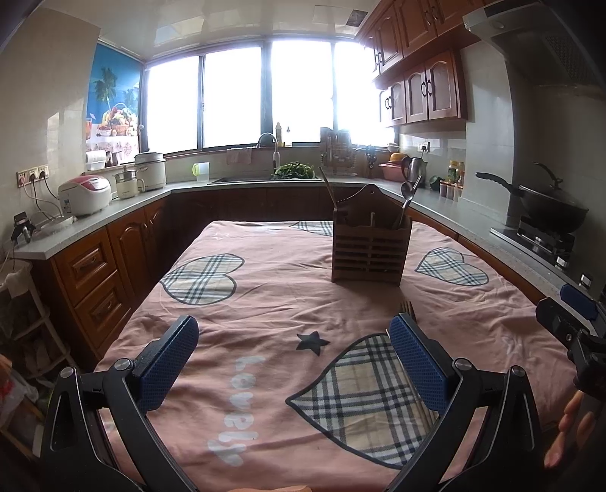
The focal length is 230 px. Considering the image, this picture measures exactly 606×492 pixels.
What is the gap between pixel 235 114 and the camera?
1.980 m

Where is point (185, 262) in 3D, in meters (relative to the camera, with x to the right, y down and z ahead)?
(-0.255, 0.033, 0.521)

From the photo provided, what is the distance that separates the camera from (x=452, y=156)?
1252mm

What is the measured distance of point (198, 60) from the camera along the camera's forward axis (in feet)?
5.561

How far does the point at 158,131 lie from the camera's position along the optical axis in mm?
1975

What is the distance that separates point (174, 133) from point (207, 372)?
2482 millimetres

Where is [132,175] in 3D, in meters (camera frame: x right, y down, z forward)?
(-1.095, -0.503, 1.286)

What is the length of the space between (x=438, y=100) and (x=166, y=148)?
2.439 metres

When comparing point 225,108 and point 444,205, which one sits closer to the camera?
point 444,205

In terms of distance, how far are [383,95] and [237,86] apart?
1.390 metres

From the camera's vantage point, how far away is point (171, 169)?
6.501 ft

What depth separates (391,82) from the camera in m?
1.433

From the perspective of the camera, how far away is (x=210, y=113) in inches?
77.31

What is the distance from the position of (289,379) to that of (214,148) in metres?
2.254

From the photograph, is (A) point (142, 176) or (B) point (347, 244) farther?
(A) point (142, 176)

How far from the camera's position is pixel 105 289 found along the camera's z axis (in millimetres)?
829

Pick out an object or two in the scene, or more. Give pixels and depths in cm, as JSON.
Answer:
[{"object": "slatted wooden utensil holder", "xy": [370, 248], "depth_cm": 41.3}, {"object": "spoon", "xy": [408, 195], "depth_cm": 40.6}, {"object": "pink cloth-covered table", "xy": [265, 302], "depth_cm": 38.5}]

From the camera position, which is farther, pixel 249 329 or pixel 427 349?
pixel 249 329
